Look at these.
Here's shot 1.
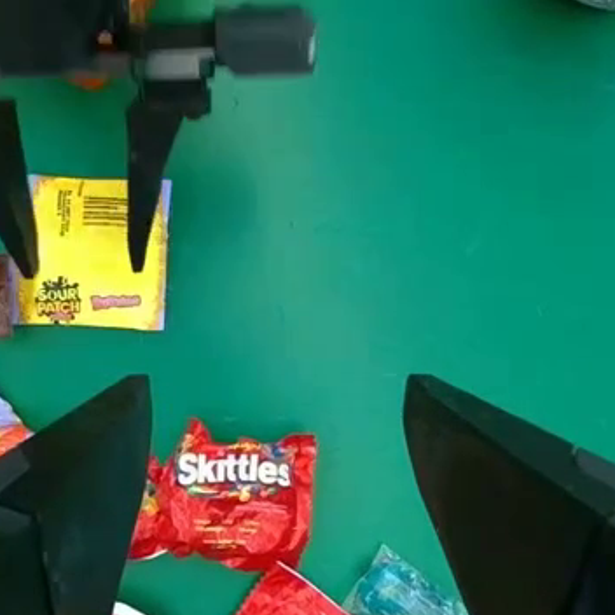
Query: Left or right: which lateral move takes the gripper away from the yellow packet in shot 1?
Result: Right.
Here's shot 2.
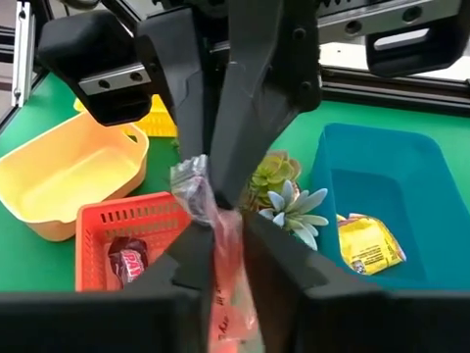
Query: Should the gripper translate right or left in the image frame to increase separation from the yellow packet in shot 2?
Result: Left.
